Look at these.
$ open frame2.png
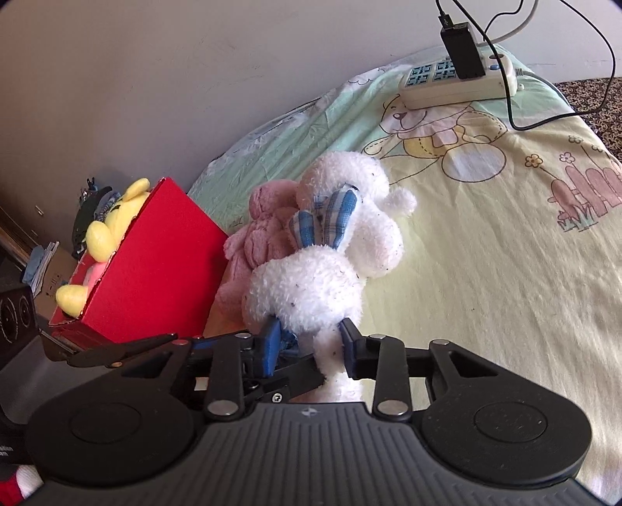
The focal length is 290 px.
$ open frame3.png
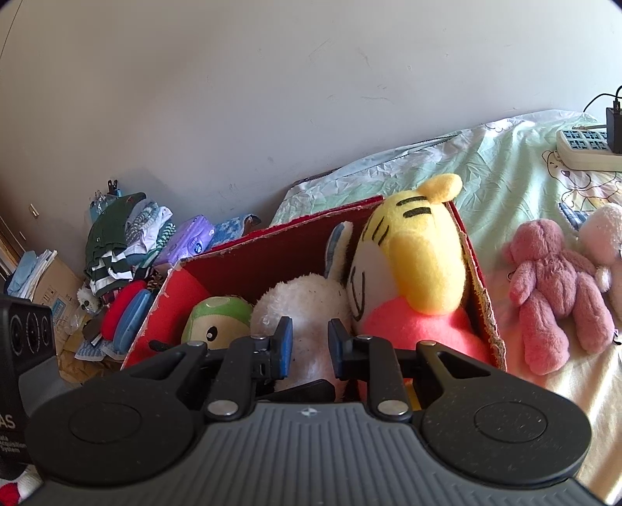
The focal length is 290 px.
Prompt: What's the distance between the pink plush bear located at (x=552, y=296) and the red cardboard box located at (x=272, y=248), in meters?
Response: approx. 0.269 m

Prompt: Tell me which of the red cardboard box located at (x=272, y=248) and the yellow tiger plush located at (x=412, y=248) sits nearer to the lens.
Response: the yellow tiger plush

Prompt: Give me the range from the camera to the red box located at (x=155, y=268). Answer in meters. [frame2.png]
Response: approx. 0.269 m

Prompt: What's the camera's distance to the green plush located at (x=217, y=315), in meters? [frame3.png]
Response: approx. 0.248 m

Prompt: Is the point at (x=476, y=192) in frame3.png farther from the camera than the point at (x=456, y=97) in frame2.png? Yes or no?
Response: yes

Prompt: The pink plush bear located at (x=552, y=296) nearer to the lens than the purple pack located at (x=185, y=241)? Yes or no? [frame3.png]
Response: yes

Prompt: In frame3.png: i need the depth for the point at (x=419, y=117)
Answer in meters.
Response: approx. 0.536 m

